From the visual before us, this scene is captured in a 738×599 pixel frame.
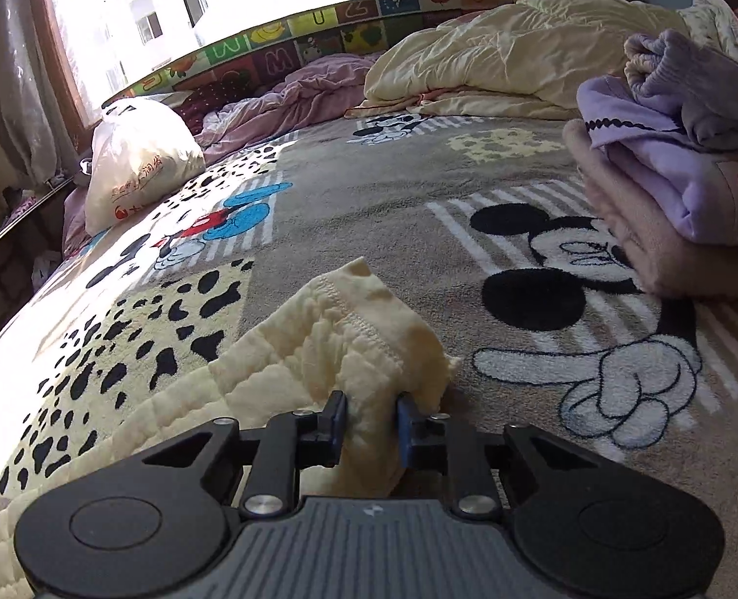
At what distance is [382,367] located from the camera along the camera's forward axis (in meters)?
0.131

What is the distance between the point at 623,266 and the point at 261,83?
1.434 m

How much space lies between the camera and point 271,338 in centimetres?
17.0

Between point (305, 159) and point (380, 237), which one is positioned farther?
point (305, 159)

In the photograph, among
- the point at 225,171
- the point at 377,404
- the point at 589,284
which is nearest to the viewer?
the point at 377,404

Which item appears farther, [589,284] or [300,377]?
[589,284]

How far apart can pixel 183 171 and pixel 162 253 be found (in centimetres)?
43.7

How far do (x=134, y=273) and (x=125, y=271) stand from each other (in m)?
0.047

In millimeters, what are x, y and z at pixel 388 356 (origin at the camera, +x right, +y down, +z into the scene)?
(7, 21, 133)

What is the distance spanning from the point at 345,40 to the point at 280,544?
1525 millimetres

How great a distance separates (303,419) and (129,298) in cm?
37.6

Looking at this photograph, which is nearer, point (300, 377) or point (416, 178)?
point (300, 377)

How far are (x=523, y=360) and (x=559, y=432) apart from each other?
1.83 inches

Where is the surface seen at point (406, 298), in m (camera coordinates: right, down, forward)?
(0.025, -0.001, 0.239)

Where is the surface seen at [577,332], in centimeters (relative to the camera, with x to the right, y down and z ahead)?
(11.8, 1.8, 18.2)

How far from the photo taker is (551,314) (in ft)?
0.646

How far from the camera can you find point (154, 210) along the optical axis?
0.693 meters

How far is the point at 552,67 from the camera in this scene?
467 mm

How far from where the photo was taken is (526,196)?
313 millimetres

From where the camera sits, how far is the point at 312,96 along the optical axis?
932mm

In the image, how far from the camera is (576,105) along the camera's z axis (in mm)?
461

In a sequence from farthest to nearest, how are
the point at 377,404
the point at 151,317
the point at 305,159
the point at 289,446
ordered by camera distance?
the point at 305,159 > the point at 151,317 > the point at 377,404 > the point at 289,446

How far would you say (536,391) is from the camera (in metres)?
0.162
